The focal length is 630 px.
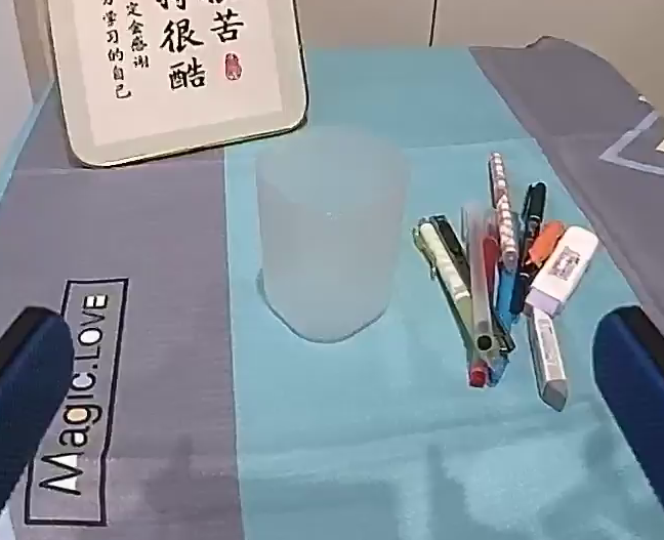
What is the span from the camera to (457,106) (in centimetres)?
53.1

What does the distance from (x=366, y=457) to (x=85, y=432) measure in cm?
13.7

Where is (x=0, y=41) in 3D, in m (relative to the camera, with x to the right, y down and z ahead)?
(-0.435, -0.275, 0.694)

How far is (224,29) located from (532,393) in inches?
13.16

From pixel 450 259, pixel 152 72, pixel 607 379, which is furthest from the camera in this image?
pixel 152 72

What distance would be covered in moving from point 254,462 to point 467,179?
0.872 ft

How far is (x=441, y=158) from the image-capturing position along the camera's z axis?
0.472 metres

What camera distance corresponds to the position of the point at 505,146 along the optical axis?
488mm

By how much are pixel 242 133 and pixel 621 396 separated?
1.352 feet

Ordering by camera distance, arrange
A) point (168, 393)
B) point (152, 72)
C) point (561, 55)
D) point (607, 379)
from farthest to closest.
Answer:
point (561, 55), point (152, 72), point (168, 393), point (607, 379)

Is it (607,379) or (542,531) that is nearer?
(607,379)

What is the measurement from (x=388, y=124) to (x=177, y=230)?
0.202 meters

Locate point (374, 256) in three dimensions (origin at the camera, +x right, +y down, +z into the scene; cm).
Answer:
(2.1, -0.7, 31.6)

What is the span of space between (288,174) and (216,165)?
0.151 metres

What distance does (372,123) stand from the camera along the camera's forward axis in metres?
0.507

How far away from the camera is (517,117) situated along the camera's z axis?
1.711ft

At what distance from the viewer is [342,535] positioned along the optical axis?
0.870 ft

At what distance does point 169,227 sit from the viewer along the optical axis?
15.94 inches

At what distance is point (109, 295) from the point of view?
36.0 cm

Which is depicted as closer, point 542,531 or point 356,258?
point 542,531

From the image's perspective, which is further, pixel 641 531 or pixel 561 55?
pixel 561 55

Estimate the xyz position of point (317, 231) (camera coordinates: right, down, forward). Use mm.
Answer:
(-7, -18, 288)

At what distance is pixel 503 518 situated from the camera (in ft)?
0.888
